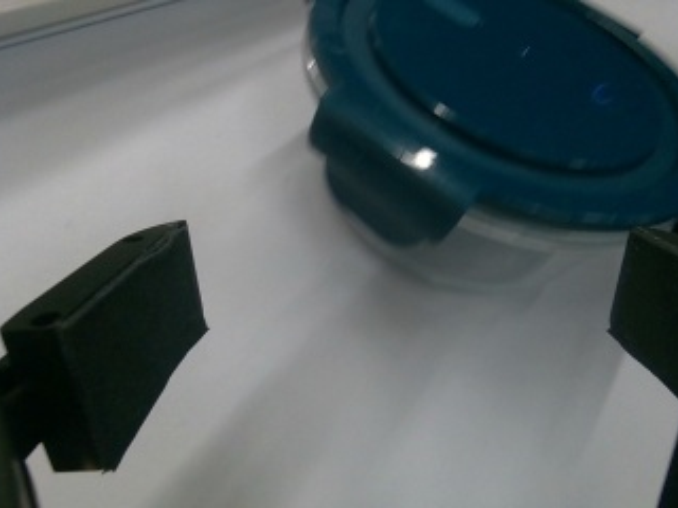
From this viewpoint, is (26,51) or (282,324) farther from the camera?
(26,51)

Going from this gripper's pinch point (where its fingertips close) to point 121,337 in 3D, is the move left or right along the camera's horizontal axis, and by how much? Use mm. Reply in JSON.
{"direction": "left", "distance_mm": 53}

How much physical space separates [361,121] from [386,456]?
0.324ft

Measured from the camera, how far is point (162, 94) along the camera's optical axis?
0.21 metres

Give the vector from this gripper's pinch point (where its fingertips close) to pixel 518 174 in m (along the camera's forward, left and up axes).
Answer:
(0.011, -0.030, 0.024)

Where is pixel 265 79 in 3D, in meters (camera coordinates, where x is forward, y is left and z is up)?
(0.233, 0.036, 0.087)

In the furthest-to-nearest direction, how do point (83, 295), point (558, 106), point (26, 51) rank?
1. point (26, 51)
2. point (558, 106)
3. point (83, 295)

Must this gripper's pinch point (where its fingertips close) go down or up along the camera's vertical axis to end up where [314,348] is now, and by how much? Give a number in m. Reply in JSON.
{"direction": "down", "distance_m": 0.030}

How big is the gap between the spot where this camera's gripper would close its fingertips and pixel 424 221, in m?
0.01

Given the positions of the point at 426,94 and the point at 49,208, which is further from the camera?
the point at 49,208

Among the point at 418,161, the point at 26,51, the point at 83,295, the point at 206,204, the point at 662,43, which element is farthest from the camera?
the point at 662,43

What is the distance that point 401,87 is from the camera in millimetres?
133

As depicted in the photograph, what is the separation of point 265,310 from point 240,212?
1.72 inches

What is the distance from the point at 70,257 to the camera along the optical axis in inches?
6.31

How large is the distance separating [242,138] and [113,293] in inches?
5.73

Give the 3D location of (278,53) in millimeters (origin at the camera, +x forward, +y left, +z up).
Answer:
(246, 31, 106)

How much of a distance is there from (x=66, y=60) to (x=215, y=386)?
168mm

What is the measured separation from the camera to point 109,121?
19.9 centimetres

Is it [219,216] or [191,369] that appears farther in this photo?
[219,216]

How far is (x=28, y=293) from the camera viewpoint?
0.495 ft

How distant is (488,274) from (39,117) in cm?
19.2

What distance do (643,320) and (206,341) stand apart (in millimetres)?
122

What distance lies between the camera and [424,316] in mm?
170

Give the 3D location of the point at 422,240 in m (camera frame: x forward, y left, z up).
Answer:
(0.125, -0.023, 0.004)

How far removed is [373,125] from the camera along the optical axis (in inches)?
4.80

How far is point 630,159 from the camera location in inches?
5.20

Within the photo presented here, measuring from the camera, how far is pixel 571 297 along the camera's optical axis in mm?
188
